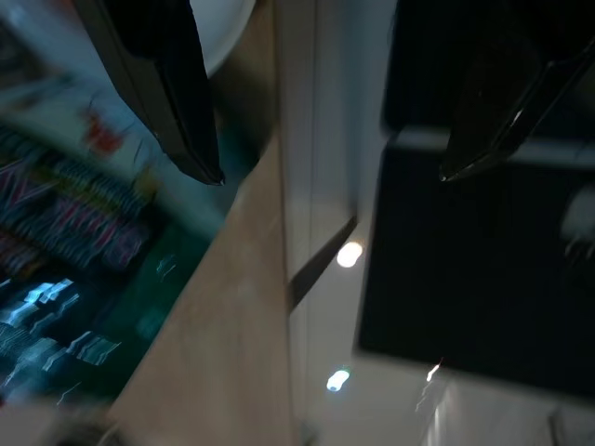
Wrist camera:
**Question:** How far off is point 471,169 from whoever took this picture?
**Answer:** 9.5 centimeters.

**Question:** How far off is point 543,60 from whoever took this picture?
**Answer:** 6.5 centimeters.

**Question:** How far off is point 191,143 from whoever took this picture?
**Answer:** 8.2 centimeters.

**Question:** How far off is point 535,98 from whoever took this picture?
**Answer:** 7.0 centimeters.

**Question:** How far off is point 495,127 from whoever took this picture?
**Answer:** 8.0 centimeters.

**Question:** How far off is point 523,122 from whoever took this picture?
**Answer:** 7.5 centimeters.

